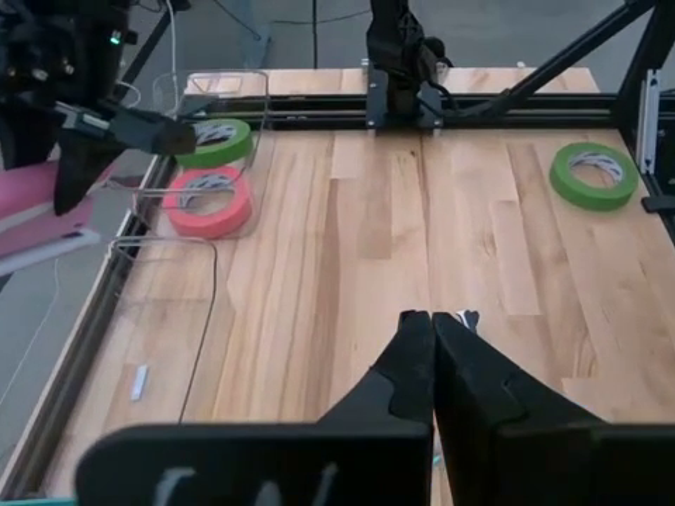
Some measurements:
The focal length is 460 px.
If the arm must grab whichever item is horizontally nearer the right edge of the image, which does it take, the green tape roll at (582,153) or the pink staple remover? The green tape roll.
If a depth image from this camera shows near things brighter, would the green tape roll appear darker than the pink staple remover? Yes.
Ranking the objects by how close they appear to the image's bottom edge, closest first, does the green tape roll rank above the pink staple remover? No.
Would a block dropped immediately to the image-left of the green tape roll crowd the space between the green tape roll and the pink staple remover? Yes.
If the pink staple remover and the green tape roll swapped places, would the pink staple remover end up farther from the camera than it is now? Yes.
